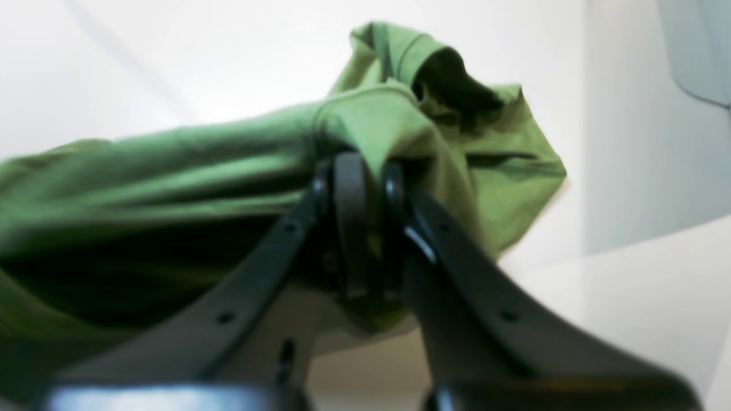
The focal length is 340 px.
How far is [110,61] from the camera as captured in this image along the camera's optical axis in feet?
1.052

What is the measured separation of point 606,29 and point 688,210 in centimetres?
20.9

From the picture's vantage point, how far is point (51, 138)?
28.8 centimetres

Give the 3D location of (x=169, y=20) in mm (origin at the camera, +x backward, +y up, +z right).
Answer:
(-342, 189, -200)

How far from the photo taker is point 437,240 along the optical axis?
0.078m

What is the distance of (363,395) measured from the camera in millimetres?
225

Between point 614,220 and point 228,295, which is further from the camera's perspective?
point 614,220

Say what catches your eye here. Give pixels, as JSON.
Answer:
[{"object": "cloth", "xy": [161, 165]}]

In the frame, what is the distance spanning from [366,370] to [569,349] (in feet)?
0.673

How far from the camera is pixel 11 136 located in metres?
0.288

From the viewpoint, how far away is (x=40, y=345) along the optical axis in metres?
0.196

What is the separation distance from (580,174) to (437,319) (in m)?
0.279

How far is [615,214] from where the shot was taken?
278 millimetres

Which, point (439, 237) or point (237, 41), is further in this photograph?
point (237, 41)

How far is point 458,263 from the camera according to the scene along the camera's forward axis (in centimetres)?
7.0

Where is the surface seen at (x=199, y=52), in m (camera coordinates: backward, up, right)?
(-0.327, 0.149, -0.162)

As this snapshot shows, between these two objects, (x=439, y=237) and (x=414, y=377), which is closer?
(x=439, y=237)

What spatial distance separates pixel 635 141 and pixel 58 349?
46.6cm
